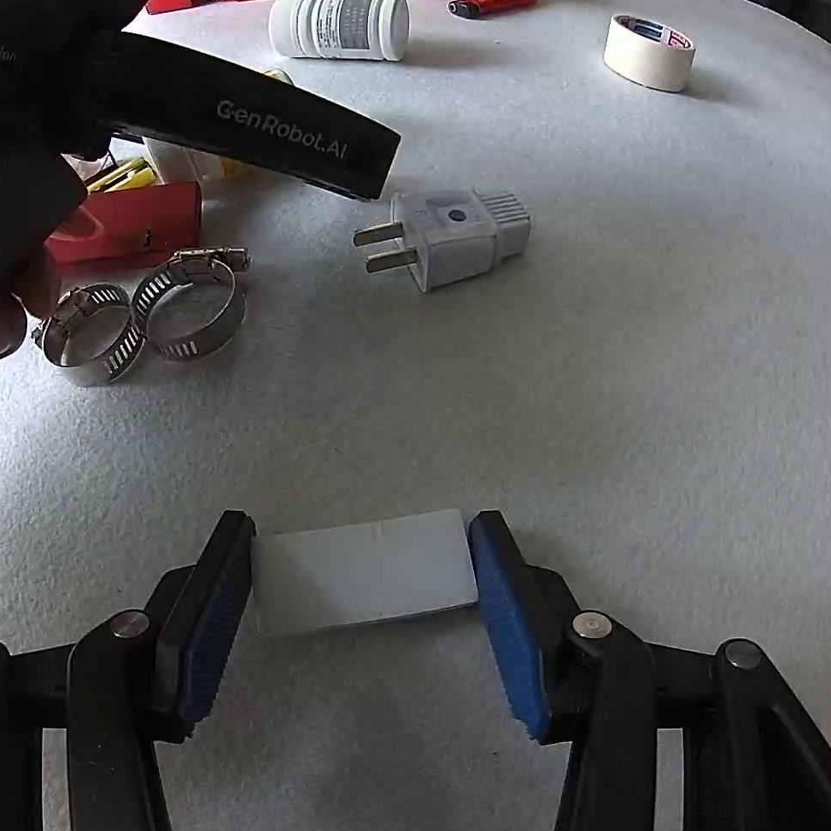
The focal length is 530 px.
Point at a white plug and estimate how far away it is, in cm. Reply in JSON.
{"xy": [452, 231], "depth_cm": 15.4}
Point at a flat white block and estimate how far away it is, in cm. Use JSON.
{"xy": [366, 582], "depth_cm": 11.1}
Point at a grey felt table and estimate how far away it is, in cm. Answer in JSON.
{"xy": [614, 402], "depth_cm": 14.1}
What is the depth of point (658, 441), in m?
0.134
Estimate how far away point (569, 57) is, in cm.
24.7
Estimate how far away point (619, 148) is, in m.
0.200
